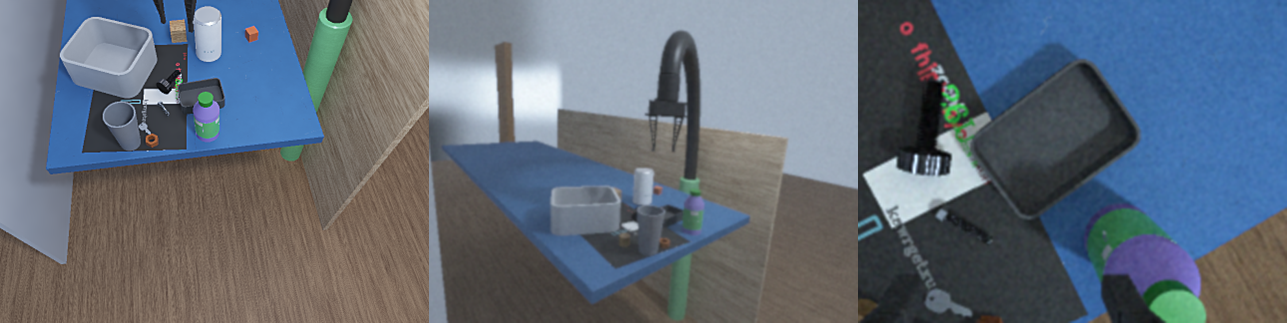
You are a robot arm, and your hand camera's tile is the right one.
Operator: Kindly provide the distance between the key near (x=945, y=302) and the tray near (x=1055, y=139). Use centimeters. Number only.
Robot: 15.3
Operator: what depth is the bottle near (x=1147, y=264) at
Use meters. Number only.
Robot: 0.266
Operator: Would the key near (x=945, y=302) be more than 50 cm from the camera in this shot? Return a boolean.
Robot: false
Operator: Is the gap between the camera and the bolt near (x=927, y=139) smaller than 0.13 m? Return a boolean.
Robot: false
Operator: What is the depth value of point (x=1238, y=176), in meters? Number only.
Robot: 0.369
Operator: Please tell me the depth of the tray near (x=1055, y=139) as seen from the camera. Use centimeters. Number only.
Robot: 34.2
